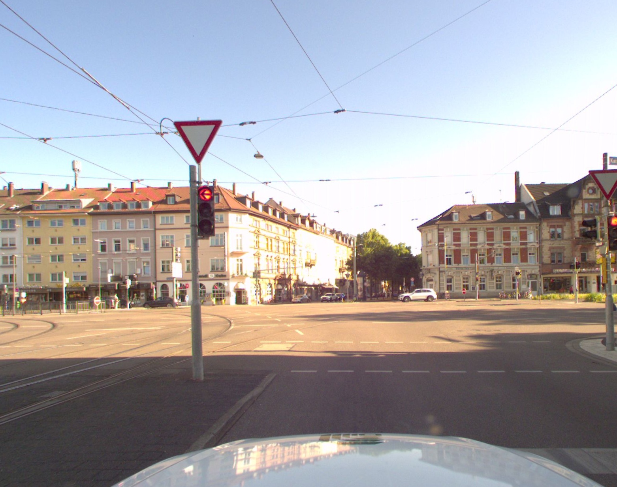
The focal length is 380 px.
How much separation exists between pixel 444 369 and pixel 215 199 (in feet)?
16.6

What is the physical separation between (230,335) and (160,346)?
2.46 metres

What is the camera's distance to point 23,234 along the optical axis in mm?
63645

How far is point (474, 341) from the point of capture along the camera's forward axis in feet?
33.1

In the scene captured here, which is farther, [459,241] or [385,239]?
[385,239]

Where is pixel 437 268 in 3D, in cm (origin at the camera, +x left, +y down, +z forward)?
(-1946, 367, 5581)

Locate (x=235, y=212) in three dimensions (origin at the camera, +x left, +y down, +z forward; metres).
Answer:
(10.75, -4.41, 60.73)

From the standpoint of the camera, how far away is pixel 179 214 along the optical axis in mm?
61382

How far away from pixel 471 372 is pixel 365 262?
61369mm

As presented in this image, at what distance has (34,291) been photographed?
2393 inches

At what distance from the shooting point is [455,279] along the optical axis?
5526 centimetres

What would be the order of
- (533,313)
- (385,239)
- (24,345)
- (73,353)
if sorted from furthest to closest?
1. (385,239)
2. (533,313)
3. (24,345)
4. (73,353)

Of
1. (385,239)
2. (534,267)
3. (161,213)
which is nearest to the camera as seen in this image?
(534,267)

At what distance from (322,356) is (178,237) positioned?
56.3 m

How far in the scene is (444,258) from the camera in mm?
55838

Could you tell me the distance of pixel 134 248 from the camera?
6145 centimetres

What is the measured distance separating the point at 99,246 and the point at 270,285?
26661mm

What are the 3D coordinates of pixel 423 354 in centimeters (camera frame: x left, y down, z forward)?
(-264, 249, 828)

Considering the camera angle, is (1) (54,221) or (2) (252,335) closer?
(2) (252,335)

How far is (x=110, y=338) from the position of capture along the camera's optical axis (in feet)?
42.7

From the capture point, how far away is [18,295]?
62651 mm

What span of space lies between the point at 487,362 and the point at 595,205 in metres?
61.2

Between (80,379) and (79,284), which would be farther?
(79,284)
